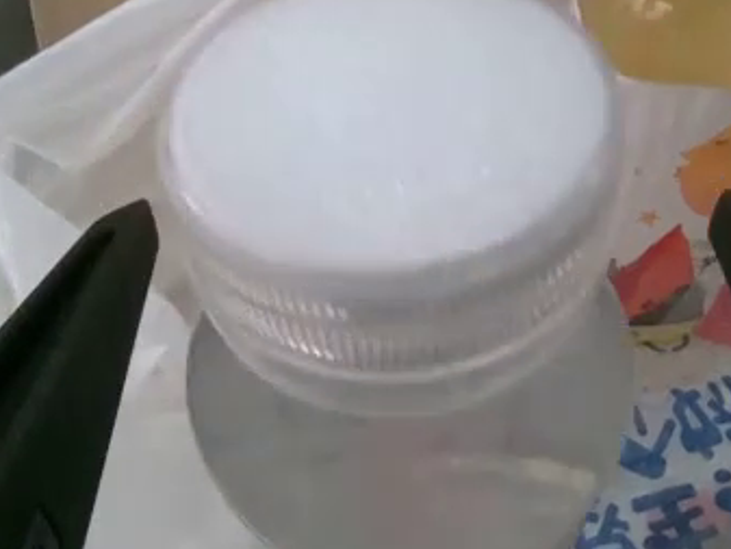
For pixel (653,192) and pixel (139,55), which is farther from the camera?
pixel (139,55)
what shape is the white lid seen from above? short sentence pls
The lid is round.
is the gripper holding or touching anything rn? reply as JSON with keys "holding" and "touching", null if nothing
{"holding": null, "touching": null}
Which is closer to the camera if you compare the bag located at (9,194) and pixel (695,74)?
pixel (695,74)
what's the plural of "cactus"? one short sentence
The plural of "cactus" is "cacti" or "cactuses".
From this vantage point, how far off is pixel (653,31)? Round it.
16 centimetres
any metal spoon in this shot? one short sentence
No, there's no metal spoon in view.
